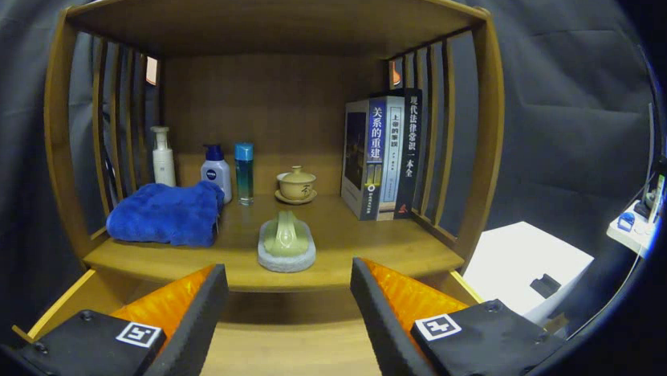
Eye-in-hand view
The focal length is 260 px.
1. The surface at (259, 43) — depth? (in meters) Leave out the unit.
0.389
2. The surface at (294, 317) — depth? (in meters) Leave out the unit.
0.344
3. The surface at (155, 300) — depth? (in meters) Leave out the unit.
0.086
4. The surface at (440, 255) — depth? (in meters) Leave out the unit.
0.334
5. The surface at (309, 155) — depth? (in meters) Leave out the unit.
0.557
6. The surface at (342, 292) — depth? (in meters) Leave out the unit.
0.413
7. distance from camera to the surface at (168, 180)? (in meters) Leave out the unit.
0.433
